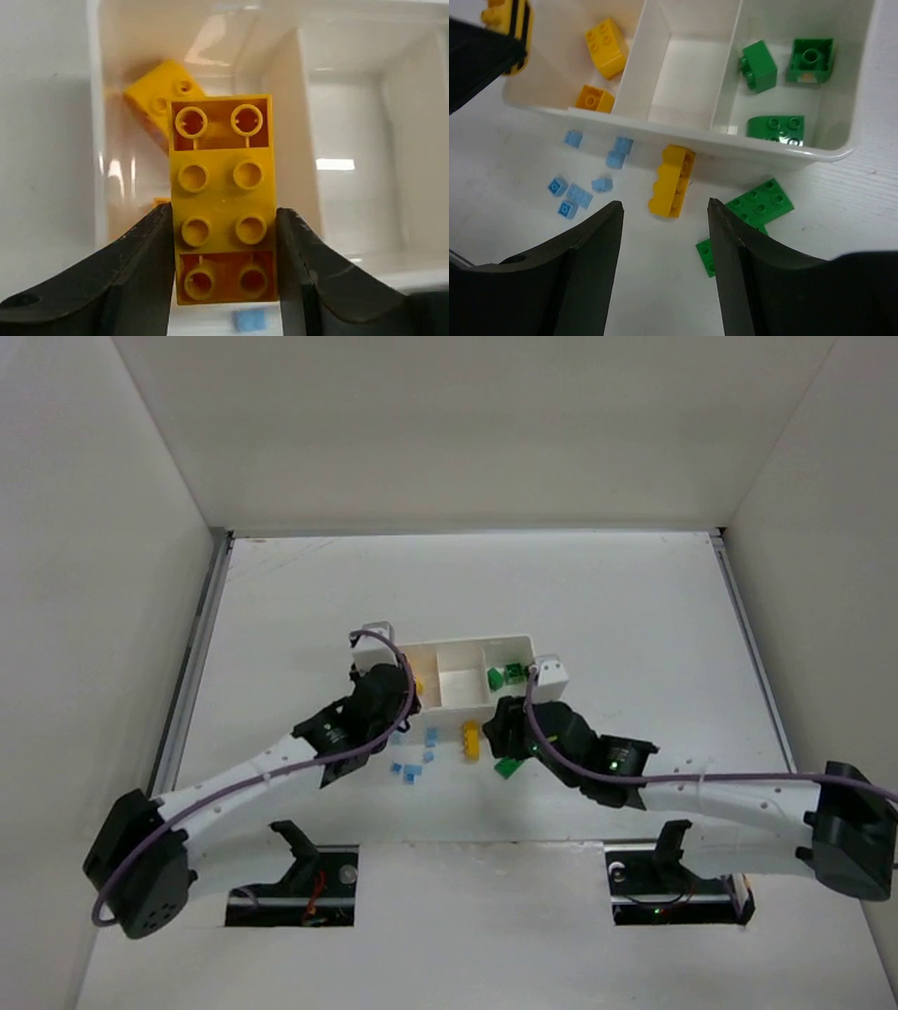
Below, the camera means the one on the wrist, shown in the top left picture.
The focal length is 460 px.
Input: Estimate the yellow brick at [223, 195]'s real width, not how big it looks in the image.
Output: 3.2 centimeters
Input: Give me the longest visible dimension of the yellow brick at [223, 195].
Output: 6.3 centimeters
Input: Could you estimate how far the yellow brick at [223, 195] is from the camera?
Output: 13.9 centimeters
